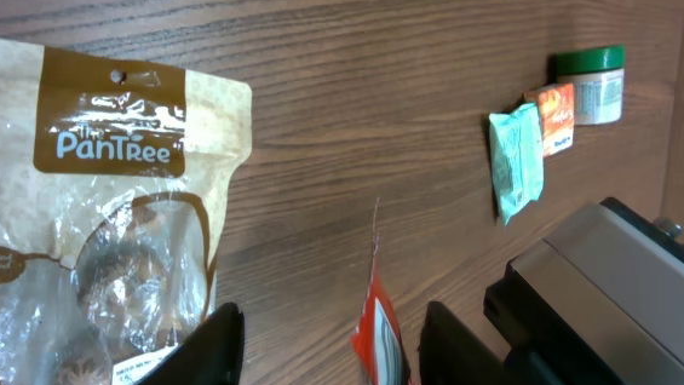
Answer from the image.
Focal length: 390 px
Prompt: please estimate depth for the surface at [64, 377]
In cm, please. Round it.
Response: around 20 cm

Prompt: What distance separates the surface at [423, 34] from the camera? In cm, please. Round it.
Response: around 34 cm

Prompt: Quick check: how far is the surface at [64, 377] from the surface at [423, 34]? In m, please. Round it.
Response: around 0.35 m

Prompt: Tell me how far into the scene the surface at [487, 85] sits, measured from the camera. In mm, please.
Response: around 408 mm

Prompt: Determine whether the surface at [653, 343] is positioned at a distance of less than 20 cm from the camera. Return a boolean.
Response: true

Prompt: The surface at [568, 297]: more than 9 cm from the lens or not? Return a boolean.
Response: true

